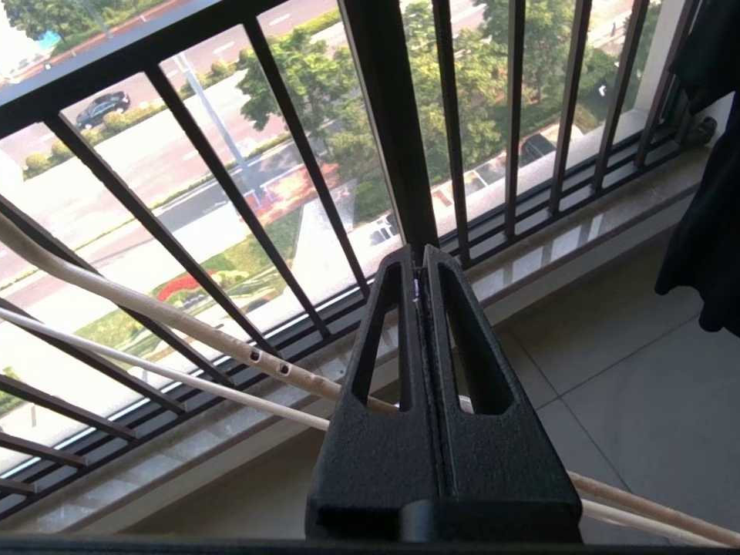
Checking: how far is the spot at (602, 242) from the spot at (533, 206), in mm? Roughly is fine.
200
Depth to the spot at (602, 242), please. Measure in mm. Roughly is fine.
1253
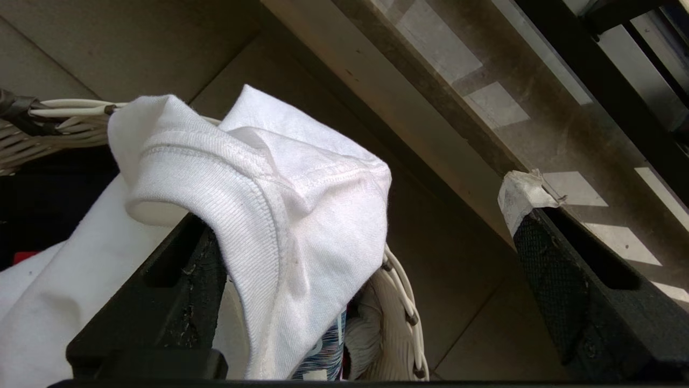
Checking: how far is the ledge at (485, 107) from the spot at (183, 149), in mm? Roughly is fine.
283
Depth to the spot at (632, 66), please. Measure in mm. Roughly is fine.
276
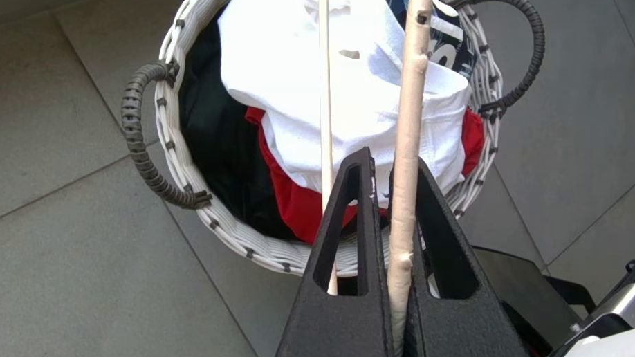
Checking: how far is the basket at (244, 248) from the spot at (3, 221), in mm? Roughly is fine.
413
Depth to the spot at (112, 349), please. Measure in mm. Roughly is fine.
658
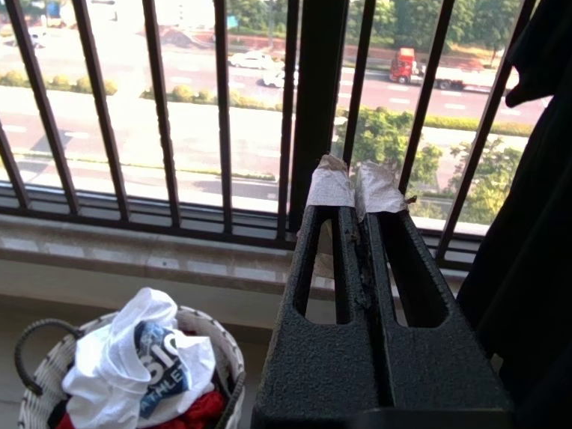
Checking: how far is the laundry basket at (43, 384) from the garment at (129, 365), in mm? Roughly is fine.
221
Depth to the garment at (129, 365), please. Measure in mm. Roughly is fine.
815
